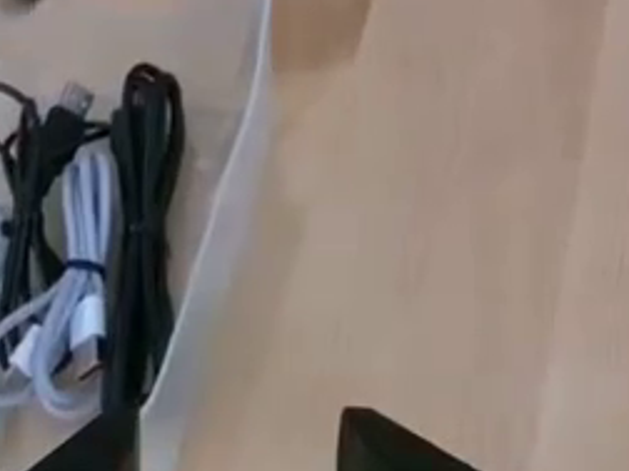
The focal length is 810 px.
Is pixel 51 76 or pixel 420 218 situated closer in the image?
pixel 420 218

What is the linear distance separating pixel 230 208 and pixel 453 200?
8.6cm

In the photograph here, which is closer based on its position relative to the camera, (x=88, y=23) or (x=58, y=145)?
(x=58, y=145)

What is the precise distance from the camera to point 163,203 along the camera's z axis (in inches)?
12.59

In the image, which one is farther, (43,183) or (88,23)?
(88,23)

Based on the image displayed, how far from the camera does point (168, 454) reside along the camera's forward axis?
0.914 feet

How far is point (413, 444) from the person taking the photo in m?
0.098

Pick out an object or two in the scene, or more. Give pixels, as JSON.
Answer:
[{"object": "clear plastic bin", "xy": [225, 6]}]

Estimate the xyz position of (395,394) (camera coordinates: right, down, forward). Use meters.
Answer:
(0.028, 0.057, 0.293)

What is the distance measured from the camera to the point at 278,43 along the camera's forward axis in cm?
38.0

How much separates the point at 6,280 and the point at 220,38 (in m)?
0.154

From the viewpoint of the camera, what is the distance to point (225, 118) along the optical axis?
361mm

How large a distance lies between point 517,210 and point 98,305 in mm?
163

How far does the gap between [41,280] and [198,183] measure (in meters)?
0.078

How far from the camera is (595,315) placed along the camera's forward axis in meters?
0.306

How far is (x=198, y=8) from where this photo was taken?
394 millimetres

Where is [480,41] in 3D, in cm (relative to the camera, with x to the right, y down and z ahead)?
(6.8, -8.2, 37.3)

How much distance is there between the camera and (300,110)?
1.181 feet
